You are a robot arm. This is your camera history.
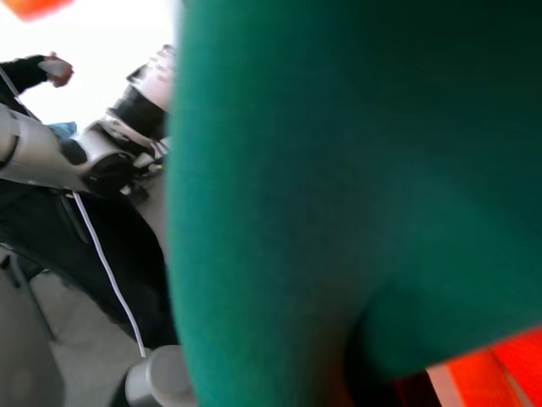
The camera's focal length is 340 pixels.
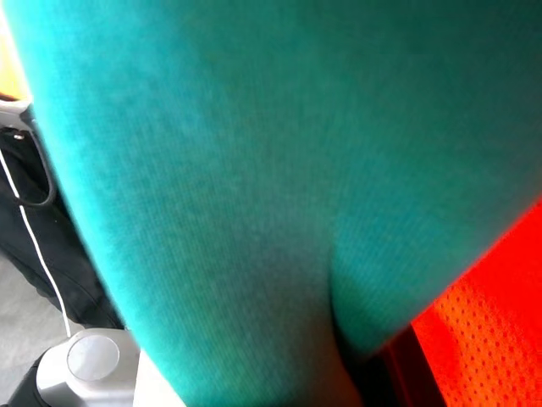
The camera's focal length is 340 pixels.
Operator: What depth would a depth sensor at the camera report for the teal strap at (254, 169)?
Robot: 2.0 inches
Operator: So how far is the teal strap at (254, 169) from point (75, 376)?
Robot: 12.9 inches
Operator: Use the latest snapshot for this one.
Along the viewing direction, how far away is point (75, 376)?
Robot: 11.3 inches
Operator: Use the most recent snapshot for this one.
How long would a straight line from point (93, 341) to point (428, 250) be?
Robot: 13.6 inches
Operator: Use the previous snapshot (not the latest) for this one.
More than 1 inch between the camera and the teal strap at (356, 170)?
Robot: yes
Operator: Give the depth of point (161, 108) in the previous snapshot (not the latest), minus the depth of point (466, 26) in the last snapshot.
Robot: 12.6 inches
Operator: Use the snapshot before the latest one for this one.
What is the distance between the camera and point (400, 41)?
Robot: 2.1 inches
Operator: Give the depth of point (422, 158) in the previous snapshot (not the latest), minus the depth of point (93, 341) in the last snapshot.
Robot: -10.1 inches
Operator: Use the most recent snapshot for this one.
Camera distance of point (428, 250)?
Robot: 2.2 inches
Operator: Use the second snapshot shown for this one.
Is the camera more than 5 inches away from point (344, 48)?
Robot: no
